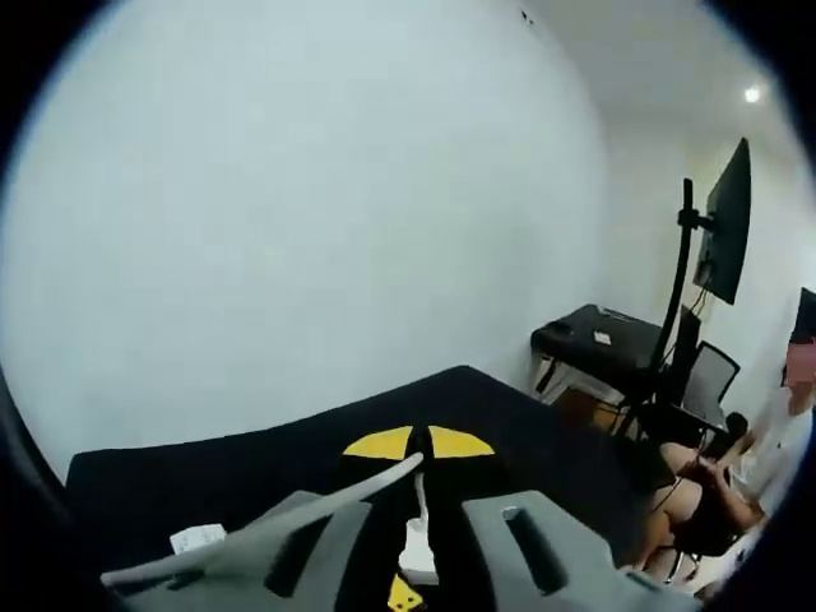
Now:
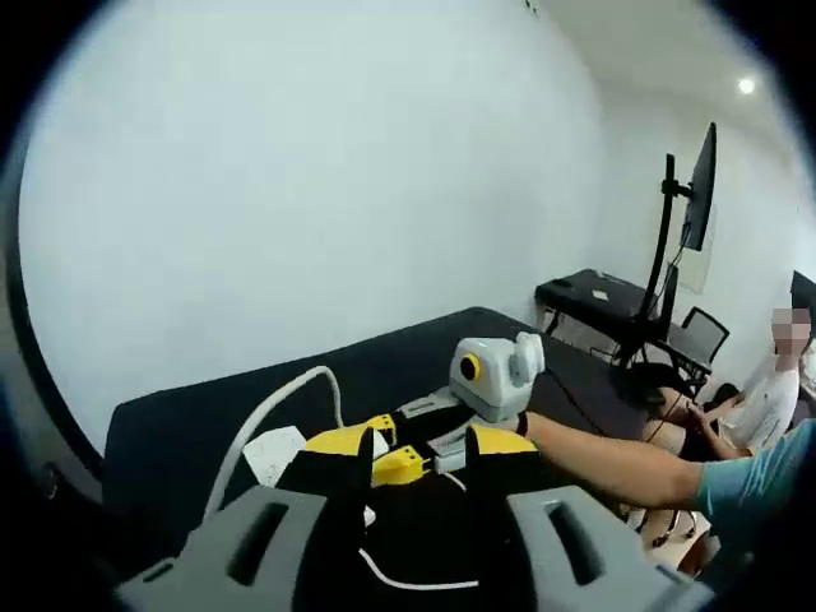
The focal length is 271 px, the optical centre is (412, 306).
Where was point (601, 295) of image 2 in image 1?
[603, 338]
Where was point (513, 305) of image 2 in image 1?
[504, 356]
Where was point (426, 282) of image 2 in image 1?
[394, 344]
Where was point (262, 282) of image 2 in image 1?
[189, 351]
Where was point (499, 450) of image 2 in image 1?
on the gripper
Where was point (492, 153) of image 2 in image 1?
[481, 182]
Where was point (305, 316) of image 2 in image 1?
[243, 389]
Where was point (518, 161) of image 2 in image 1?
[512, 191]
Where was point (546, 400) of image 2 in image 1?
hidden
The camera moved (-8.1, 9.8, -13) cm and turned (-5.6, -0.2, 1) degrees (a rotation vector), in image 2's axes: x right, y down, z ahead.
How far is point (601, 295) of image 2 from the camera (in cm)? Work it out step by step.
Same point in image 1: (603, 338)
Lens distortion: too large to triangulate
Depth by eye ≈ 127.7 cm
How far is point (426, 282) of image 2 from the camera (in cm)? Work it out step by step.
Same point in image 1: (394, 344)
Lens distortion: small
With the camera's turn undone = (394, 344) rotated by (5.6, 0.2, -1) degrees = (396, 318)
Disparity in y = 318 - 282 = 36 px
Pixels from centre = 318 - 306 = 12 px
Depth = (focal length × move down - pixels from centre × move ahead) / disparity = (271 × 9.8 - 12 × (-13)) / 36 = (2655.8 - (-156)) / 36 = 2811.8 / 36 = 78.1 cm
